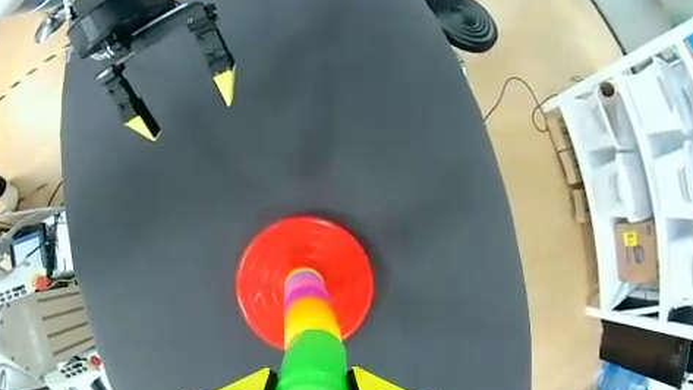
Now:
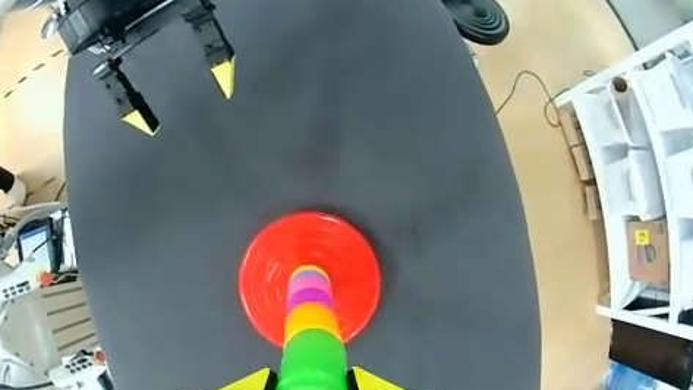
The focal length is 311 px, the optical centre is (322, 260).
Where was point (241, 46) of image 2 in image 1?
[240, 54]
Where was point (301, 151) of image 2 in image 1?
[296, 158]
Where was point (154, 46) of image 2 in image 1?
[157, 53]
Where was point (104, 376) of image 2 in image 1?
[98, 381]
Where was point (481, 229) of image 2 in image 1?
[470, 232]
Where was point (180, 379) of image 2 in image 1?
[176, 381]
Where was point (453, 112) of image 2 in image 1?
[442, 119]
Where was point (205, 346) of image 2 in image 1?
[203, 349]
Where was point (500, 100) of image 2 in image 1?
[488, 107]
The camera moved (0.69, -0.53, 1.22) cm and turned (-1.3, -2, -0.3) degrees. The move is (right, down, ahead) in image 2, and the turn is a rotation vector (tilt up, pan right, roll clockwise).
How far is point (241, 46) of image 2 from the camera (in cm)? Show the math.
Match in image 1: (240, 54)
Lens distortion: too large to triangulate
Depth by eye ~ 36.0 cm
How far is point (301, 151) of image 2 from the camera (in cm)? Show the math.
Match in image 1: (296, 158)
Lens distortion: small
Without the rotation = (296, 158) rotated by (1.3, 2, 0.3) degrees = (307, 150)
Parallax in x = 307 - 301 = 6 px, too small to triangulate
Depth by eye ~ 37.2 cm
